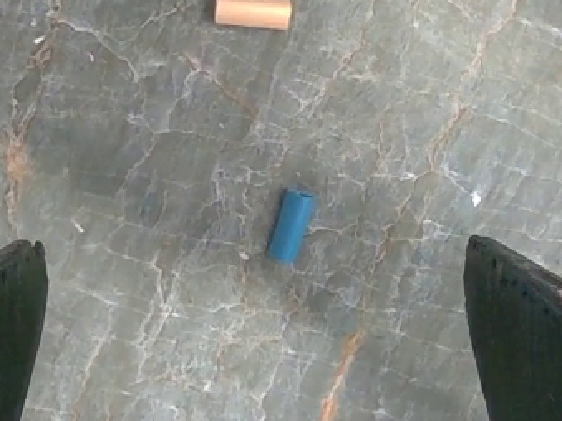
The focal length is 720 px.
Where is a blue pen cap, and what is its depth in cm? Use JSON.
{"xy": [295, 206], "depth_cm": 30.4}
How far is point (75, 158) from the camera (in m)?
0.299
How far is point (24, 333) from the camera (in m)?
0.134
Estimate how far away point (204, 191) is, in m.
0.307
